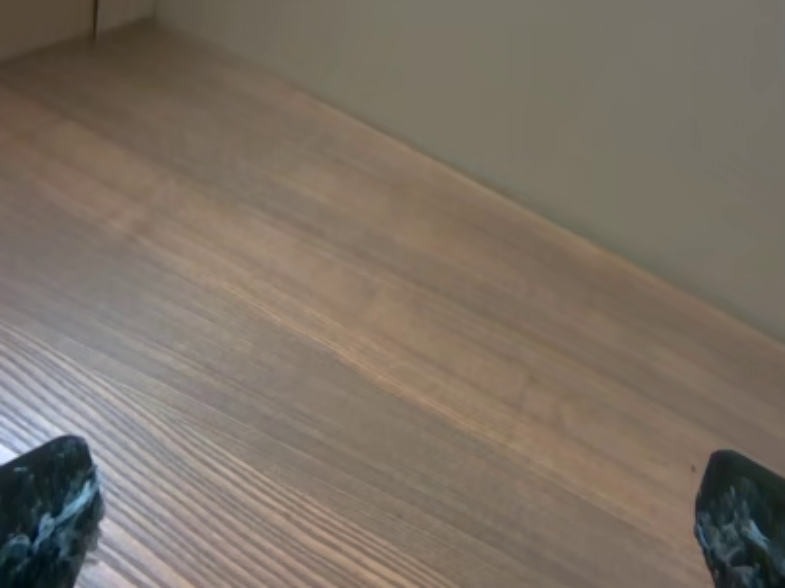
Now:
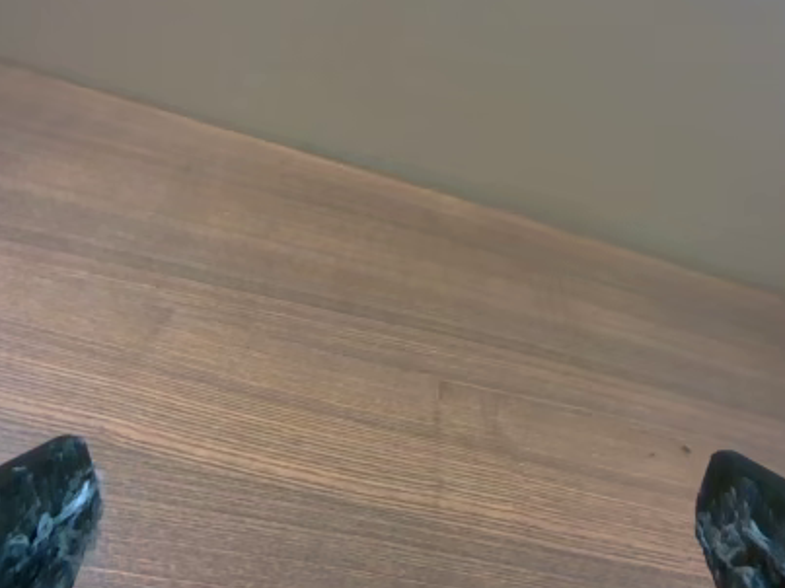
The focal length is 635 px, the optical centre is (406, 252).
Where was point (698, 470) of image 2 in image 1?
[699, 476]
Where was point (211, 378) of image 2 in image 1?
[392, 338]
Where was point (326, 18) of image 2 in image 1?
[517, 94]
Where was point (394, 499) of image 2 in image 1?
[481, 434]
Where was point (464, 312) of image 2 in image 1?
[563, 333]
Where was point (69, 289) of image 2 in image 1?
[322, 264]
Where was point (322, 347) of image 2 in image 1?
[460, 334]
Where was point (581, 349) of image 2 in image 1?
[643, 380]
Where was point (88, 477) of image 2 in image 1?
on the gripper
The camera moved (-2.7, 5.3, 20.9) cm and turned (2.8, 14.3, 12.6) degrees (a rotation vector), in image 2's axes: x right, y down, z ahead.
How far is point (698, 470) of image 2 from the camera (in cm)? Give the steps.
Match in image 1: (699, 476)
Lens distortion: small
Corrected for the turn = (699, 476) rotated by (-2.8, -14.3, -12.6) degrees = (568, 442)
Shift in x = 568 - 698 = -130 px
Pixels from centre = 568 - 406 = 162 px
Depth = (focal length * move right - pixels from centre * move ahead) / shift = (635 * (-2.7) - 162 * 20.9) / (-130) = (-1714.5 - 3385.8) / (-130) = -5100.3 / (-130) = 39.2 cm
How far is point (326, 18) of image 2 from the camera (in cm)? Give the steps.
Match in image 1: (517, 94)
Lens distortion: small
Corrected for the turn = (517, 94) rotated by (-2.8, -14.3, -12.6) degrees = (325, 125)
Shift in y = 125 - 18 = 107 px
Pixels from centre = 125 - 252 = -127 px
Depth = (focal length * move down - pixels from centre * move ahead) / shift = (635 * 5.3 - (-127) * 20.9) / 107 = (3365.5 - (-2654.3)) / 107 = 6019.8 / 107 = 56.3 cm
